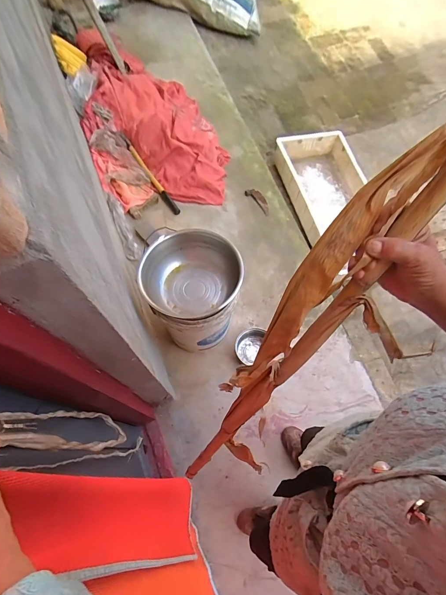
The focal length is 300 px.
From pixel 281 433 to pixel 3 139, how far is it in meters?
1.116

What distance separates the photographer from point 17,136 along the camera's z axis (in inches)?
18.03

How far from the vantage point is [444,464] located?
0.174 m

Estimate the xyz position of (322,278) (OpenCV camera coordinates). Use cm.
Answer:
(12.2, -1.4, 37.7)

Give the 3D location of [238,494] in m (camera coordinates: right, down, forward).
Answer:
(0.062, 0.758, 1.009)

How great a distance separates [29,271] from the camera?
375mm

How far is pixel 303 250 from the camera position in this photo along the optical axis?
1.493 metres

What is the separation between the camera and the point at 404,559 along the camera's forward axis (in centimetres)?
15.4

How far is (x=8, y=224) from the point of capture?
0.341 meters

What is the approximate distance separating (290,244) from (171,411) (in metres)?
0.938

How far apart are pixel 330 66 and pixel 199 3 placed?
0.810m

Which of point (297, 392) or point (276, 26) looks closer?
point (297, 392)

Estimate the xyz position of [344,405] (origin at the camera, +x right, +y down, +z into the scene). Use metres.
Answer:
(0.517, 0.470, 1.183)

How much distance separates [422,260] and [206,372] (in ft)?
3.296

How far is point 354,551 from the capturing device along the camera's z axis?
195 millimetres

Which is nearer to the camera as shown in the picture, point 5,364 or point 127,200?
point 5,364

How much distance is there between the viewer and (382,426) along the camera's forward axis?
0.910ft

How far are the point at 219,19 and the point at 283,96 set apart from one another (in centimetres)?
57.0

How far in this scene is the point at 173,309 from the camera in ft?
3.401

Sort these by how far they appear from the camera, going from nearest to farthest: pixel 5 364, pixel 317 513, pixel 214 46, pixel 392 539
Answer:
1. pixel 392 539
2. pixel 317 513
3. pixel 5 364
4. pixel 214 46

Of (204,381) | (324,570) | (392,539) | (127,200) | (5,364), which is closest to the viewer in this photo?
(392,539)

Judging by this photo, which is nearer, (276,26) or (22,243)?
(22,243)

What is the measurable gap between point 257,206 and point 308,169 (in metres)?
0.402
